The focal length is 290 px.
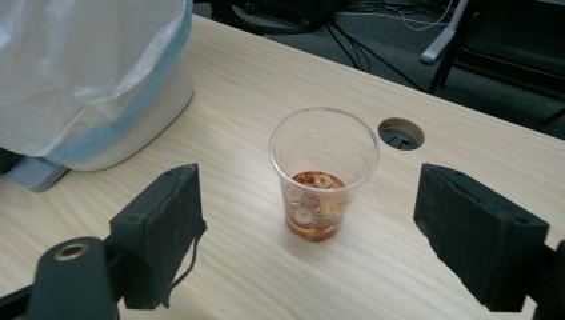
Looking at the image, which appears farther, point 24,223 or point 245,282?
point 24,223

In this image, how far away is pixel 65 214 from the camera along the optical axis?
0.259m

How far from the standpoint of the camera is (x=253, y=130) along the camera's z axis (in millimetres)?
324

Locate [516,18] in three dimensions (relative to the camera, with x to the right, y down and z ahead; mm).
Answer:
(740, -447, 909)

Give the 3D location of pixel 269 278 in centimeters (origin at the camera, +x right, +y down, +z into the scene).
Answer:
(-1.0, 9.1, 22.3)

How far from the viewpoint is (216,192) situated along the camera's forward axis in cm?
27.3

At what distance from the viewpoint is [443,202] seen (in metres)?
0.083

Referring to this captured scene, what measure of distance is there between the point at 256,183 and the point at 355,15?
6.083 feet

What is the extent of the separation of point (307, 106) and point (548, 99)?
4.944ft

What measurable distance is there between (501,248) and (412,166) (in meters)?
0.240

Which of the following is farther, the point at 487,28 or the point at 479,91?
the point at 479,91

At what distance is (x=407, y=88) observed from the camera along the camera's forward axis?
0.367 metres

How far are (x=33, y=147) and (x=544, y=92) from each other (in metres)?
1.123

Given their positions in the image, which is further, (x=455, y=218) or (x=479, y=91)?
(x=479, y=91)

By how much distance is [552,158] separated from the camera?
29.4 centimetres

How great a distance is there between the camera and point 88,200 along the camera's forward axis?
26.8 centimetres

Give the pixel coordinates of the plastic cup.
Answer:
(324, 182)

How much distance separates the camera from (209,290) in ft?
0.712
